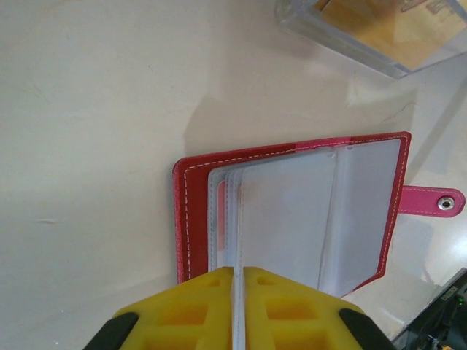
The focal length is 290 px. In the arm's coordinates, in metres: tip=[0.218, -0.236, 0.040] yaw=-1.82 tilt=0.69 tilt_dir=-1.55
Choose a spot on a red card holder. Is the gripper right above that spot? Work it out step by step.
Red card holder: at (420, 200)
Spot straight below the gripper: (208, 258)
Gap right in the picture ≈ 0.173 m
Gap up in the picture ≈ -0.018 m (as if seen from straight overhead; perspective puts the point's pixel above the landing spot)
Picture right, in the arm's axes = (cos(yaw), sin(yaw)) = (cos(-1.82), sin(-1.82)) = (-0.247, -0.969)
Picture up, in the arm's axes = (-sin(yaw), cos(yaw)) = (0.969, -0.247)
Move = gap right × picture right + gap up × picture up = 0.173 × (-0.247, -0.969) + (-0.018) × (0.969, -0.247) = (-0.060, -0.163) m
New position = tip + move = (0.218, -0.236) + (-0.060, -0.163) = (0.158, -0.399) m
Length of the move = √((-0.060)² + (-0.163)²) = 0.174 m
Lined up (within 0.02 m)? 0.174 ≥ 0.02, so no
